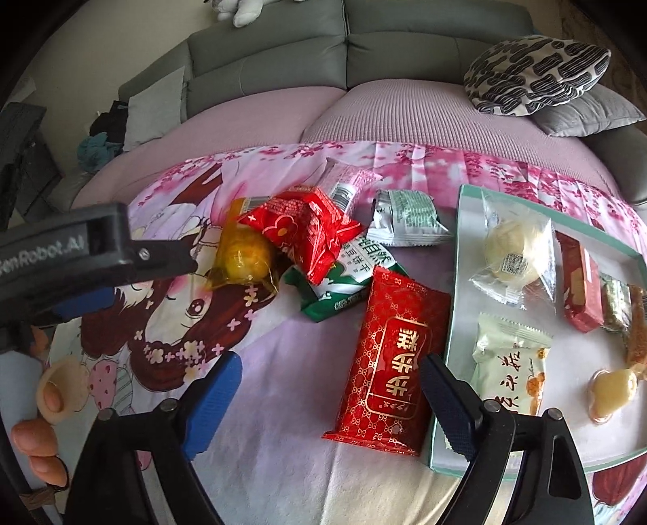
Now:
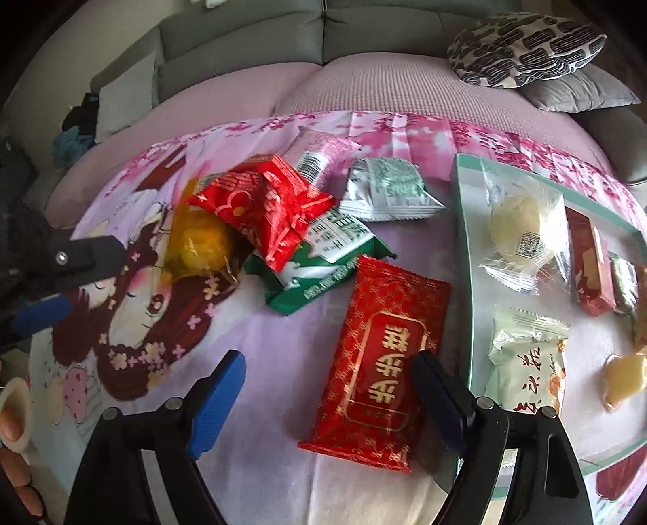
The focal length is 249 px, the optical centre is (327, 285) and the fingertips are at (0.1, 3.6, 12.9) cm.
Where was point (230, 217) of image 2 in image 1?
[274, 237]
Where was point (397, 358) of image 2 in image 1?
[409, 357]
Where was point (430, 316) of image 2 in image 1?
[434, 321]
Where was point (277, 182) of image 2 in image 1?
[319, 211]
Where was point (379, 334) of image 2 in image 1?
[393, 336]
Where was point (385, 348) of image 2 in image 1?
[399, 348]
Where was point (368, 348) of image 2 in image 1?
[384, 348]
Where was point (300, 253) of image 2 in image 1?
[334, 271]
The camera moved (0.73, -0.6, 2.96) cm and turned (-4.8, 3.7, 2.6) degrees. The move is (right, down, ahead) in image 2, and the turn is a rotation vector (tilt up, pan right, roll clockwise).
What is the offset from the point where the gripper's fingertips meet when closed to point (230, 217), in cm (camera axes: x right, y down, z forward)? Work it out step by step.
In image 1: (274, 237)
Lens distortion: too large to triangulate
Depth by eye: about 13.7 cm
Right of the camera: about -5.8 cm
Down from the camera: about -4.0 cm
Offset = (right, down, depth) - fingertips = (-5.8, -4.0, 13.7) - (0.1, 3.6, 12.9) = (-5.9, -7.6, 0.8) cm
Is that point where the fingertips would close? no
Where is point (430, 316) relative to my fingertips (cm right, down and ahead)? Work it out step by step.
In image 1: (434, 321)
Lens distortion: too large to triangulate
Depth by eye: about 12.4 cm
Right of the camera: about 5.4 cm
Down from the camera: about 1.7 cm
Offset = (right, down, depth) - fingertips = (5.4, 1.7, 12.4) - (0.1, 3.6, 12.9) = (5.3, -1.9, -0.5) cm
Is that point where the fingertips would close? no
